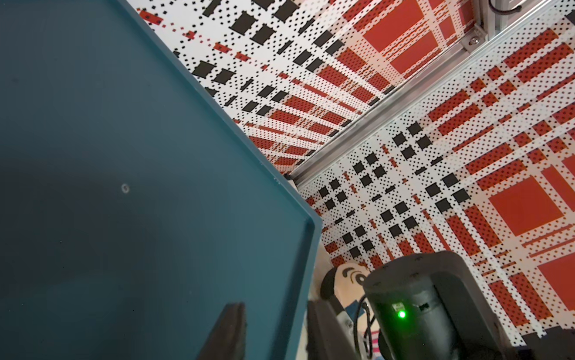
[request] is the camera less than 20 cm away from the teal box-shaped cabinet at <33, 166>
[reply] yes
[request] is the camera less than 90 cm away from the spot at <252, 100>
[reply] yes
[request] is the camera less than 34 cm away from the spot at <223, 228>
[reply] yes
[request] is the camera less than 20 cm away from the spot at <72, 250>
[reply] yes
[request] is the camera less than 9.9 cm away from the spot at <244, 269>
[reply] no
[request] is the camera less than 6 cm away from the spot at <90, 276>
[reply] no
